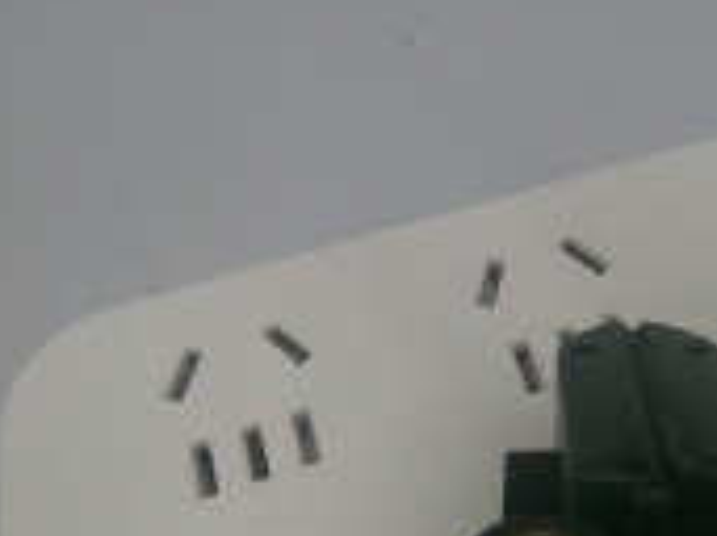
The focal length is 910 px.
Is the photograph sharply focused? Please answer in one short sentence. No, the photograph is somewhat blurry and lacks fine detail.
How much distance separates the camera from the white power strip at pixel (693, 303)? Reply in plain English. Relative to the camera, the white power strip at pixel (693, 303) sits at a depth of 11.6 cm.
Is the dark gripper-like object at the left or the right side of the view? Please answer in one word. Right
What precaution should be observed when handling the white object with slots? Nothing should be poked into its slots, as they may be electrically live.
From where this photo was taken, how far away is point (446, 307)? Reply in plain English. Point (446, 307) is at a depth of 12.3 cm.
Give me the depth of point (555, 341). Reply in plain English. Point (555, 341) is at a depth of 11.7 cm.
